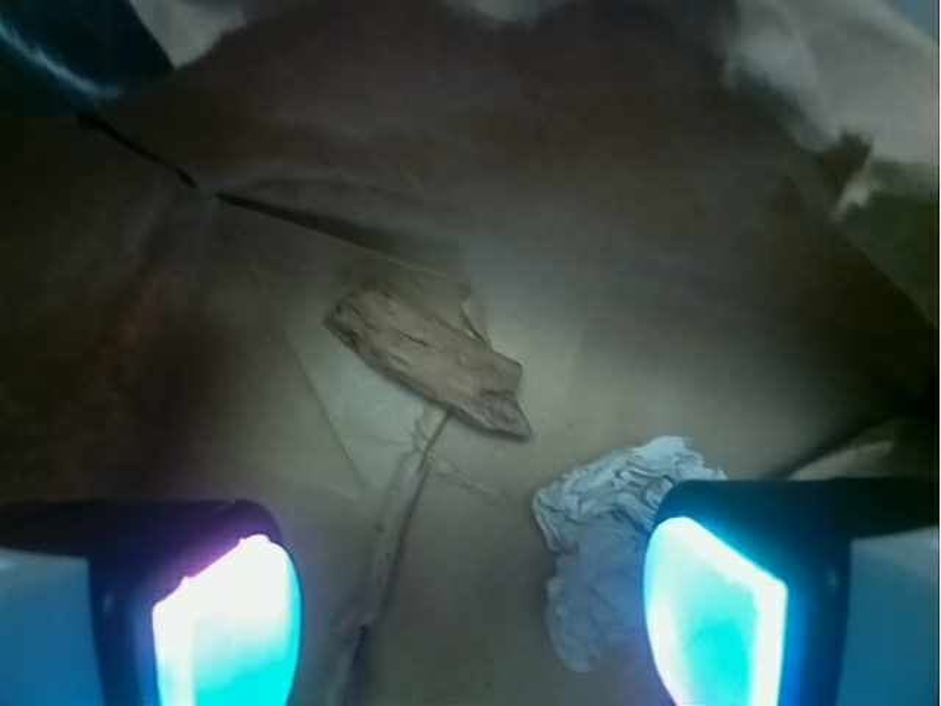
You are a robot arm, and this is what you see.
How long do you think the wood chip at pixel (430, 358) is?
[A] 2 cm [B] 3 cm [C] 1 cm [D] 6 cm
D
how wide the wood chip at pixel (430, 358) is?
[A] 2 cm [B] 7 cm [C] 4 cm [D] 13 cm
A
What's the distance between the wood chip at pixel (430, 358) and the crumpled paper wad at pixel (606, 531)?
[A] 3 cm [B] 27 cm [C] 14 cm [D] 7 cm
D
